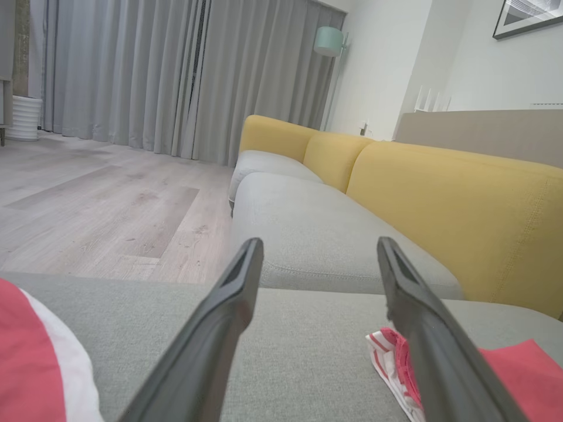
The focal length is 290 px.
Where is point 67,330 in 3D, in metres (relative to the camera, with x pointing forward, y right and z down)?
(0.254, -0.180, 0.102)

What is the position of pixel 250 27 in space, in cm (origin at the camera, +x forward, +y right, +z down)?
(327.3, -33.2, -203.1)

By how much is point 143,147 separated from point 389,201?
3.077 metres

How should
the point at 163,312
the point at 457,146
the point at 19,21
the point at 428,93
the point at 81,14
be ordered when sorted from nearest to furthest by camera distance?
the point at 163,312 → the point at 457,146 → the point at 428,93 → the point at 19,21 → the point at 81,14

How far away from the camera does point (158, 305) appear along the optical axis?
0.339 meters

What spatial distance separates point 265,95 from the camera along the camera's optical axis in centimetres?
347.7

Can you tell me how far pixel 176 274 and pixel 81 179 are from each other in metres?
1.296

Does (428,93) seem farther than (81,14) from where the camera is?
No

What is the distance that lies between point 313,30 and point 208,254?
3.153 metres

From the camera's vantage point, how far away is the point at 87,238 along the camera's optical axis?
1227mm

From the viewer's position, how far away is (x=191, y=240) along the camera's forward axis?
139.9 cm

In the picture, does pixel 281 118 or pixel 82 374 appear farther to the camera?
pixel 281 118

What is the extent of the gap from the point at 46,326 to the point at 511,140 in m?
1.356

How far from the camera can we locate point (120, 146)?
3.300 m

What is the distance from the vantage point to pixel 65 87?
10.392 ft

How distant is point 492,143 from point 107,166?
8.493 feet

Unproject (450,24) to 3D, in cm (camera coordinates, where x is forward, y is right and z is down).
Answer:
(169.3, 105.5, -118.2)

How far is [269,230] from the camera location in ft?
2.367

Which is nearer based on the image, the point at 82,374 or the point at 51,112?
the point at 82,374

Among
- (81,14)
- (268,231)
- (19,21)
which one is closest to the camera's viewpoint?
(268,231)

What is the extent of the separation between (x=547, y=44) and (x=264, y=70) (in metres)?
2.769

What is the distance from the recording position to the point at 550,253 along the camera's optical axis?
0.610 metres

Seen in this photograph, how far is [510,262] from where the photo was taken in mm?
633
